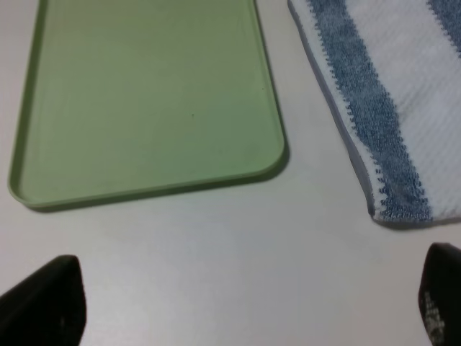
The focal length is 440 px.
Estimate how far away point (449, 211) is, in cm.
36.6
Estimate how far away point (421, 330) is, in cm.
33.3
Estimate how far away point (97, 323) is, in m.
0.35
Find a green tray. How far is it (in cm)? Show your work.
Pixel: (149, 97)
Opposite edges: (23, 104), (276, 104)
Apparent size = 276 - 23 = 253 px
Physical size: about 26.9 cm
Distance from the camera = focal length * physical size / apparent size = 440 * 26.9 / 253 = 46.8 cm
